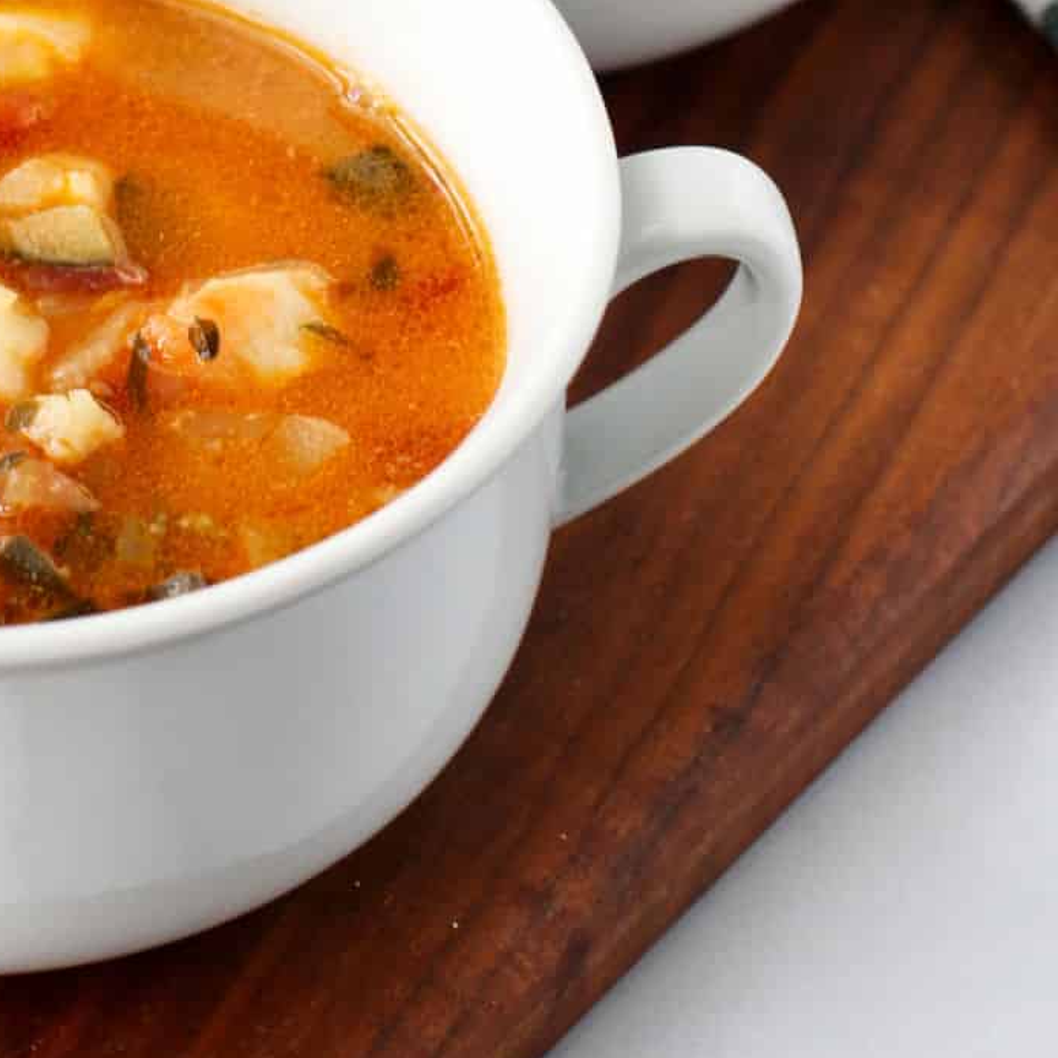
[request] Could you estimate how far the bowl handle at <703, 351> is from the camera (centimetres)? Number only.
[reply] 45.8
[request] the point at <111, 663> further than 17 centimeters from cam
[reply] Yes.
[request] Of the two, the point at <421, 374> and the point at <839, 259>, which is closest to the camera?
[reply] point at <421, 374>
[request] how far away is the point at <163, 146> from the camera in this shot
Measure in centimetres. Number only.
[reply] 48.0
[request] If you stretched a string from the bowl handle at <703, 351> straight to the point at <421, 374>, how long would it be (centimetres)? Number only.
[reply] 2.5
